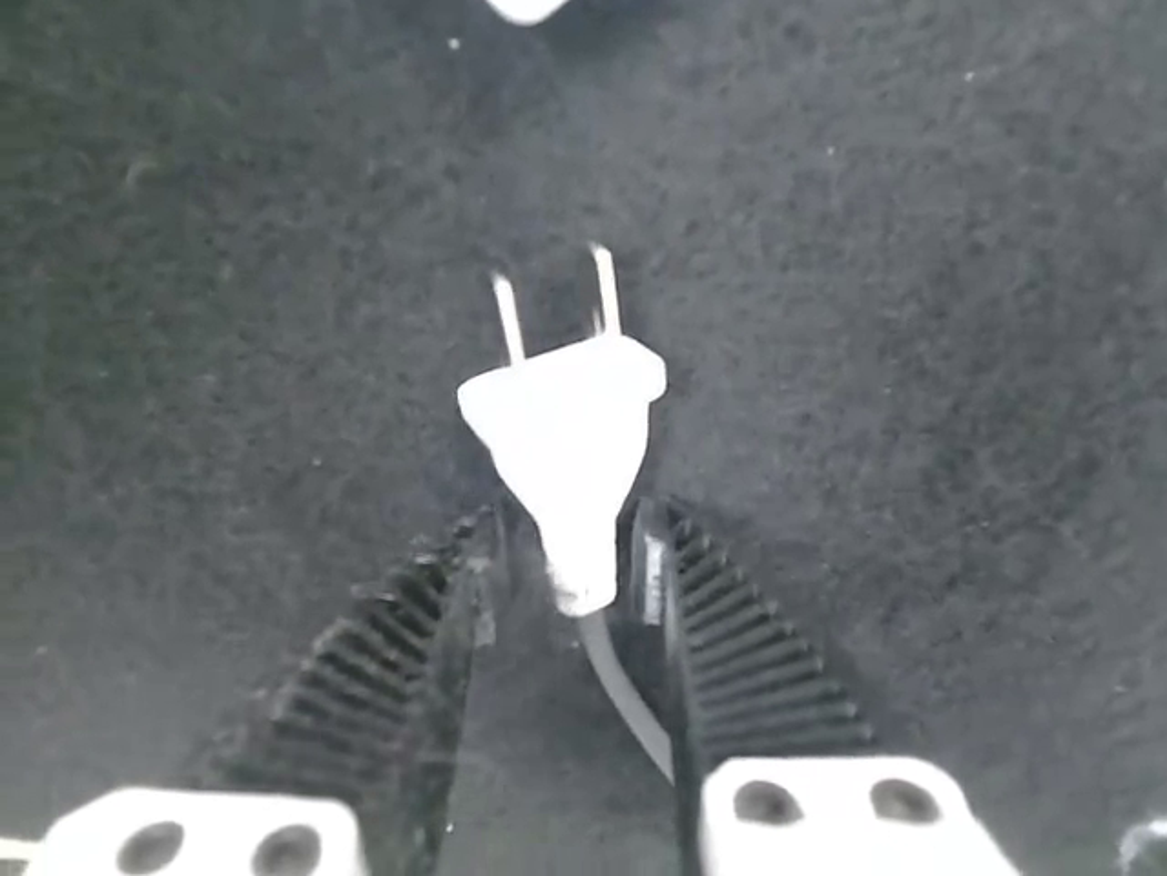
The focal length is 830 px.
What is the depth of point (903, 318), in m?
0.111
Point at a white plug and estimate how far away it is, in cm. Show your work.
Pixel: (560, 415)
Edges: (497, 467), (663, 385)
Apparent size = sqrt((663 - 497)^2 + (467 - 385)^2) = 185 px
True size ≈ 2.5 cm
Distance = focal length * true size / apparent size = 830 * 2.5 / 185 = 11.2 cm
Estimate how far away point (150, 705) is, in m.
0.129
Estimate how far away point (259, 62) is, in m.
0.096
